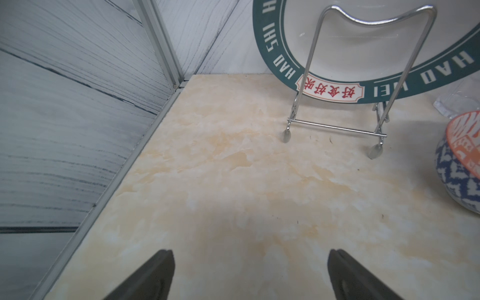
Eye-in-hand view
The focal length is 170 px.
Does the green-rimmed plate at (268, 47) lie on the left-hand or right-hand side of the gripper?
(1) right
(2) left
1
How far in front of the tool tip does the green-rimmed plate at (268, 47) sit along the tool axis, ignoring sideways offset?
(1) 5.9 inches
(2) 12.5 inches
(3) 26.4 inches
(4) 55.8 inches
1
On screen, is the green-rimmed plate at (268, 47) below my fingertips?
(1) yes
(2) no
2
